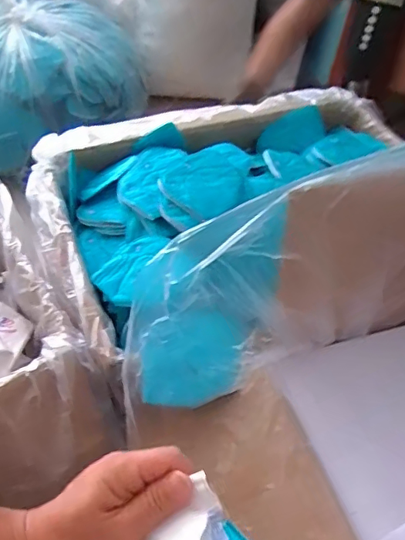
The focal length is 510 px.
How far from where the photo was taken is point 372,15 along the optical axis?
40.91 inches

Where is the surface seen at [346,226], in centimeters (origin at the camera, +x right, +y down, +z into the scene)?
(13.2, -3.9, 51.1)

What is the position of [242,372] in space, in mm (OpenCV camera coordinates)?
(41, 111, 559)

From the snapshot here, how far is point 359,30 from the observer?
1.093m

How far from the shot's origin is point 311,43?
1.664 m

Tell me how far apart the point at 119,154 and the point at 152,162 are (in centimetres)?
12.4

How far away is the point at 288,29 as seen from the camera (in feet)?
5.093

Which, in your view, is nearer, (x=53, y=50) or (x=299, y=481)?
(x=299, y=481)

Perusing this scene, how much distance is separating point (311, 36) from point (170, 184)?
1190 millimetres

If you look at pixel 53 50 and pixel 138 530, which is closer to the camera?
pixel 138 530

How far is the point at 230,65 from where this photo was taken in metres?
1.877

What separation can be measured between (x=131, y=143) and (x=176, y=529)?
2.225ft

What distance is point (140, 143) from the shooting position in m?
0.858

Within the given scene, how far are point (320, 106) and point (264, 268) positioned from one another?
1.776 ft

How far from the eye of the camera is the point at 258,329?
55.5cm

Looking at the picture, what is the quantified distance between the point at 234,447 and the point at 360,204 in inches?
10.98

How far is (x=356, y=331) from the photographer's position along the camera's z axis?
0.624 metres

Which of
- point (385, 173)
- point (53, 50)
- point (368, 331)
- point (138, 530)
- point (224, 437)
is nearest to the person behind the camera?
point (138, 530)

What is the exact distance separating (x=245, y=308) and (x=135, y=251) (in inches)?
7.10

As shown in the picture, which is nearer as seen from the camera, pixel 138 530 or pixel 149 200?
pixel 138 530

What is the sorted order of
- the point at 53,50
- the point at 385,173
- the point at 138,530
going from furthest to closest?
the point at 53,50 → the point at 385,173 → the point at 138,530

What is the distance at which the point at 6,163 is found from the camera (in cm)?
153.6

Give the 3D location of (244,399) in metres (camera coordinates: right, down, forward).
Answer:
(0.044, 0.145, 0.576)
